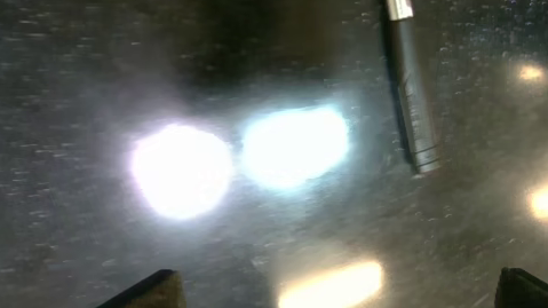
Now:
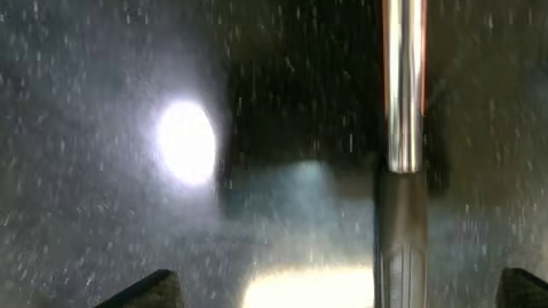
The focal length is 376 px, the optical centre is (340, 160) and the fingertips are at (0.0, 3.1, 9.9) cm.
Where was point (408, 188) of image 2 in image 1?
[408, 28]
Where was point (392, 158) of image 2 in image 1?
[394, 10]
